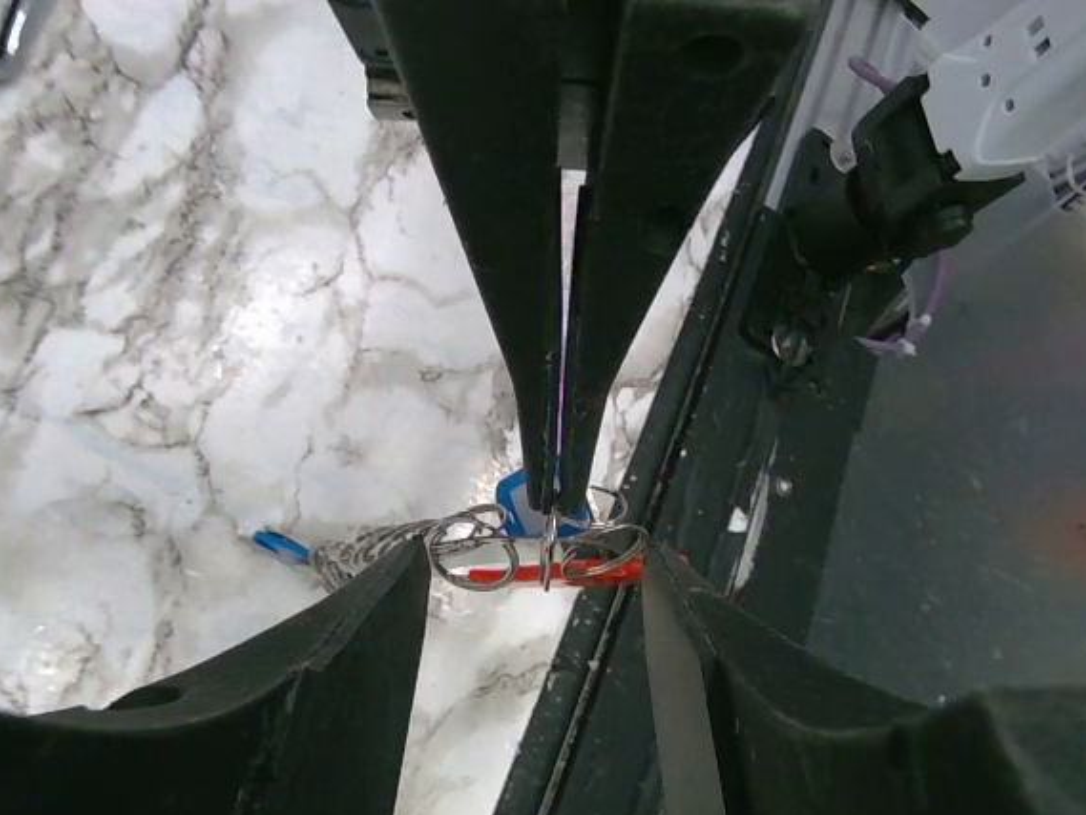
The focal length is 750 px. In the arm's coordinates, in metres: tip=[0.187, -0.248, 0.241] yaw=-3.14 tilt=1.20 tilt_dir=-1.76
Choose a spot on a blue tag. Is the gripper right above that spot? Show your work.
Blue tag: at (525, 523)
Spot straight below the gripper: (340, 630)
Error right in the picture ~ 0.009 m
Error up in the picture ~ 0.013 m
Picture right, in the arm's axes = (cos(yaw), sin(yaw)) = (cos(-3.14), sin(-3.14)) = (-1.000, -0.002)
Picture up, in the arm's axes = (-sin(yaw), cos(yaw)) = (0.002, -1.000)
Move = error right * picture right + error up * picture up = 0.009 * (-1.000, -0.002) + 0.013 * (0.002, -1.000) = (-0.009, -0.013) m
New position = tip + move = (0.187, -0.248) + (-0.009, -0.013) = (0.178, -0.261) m
Length of the move = sqrt((-0.009)**2 + (-0.013)**2) = 0.016 m
Lined up (within 0.02 m)? 0.016 < 0.02, so yes
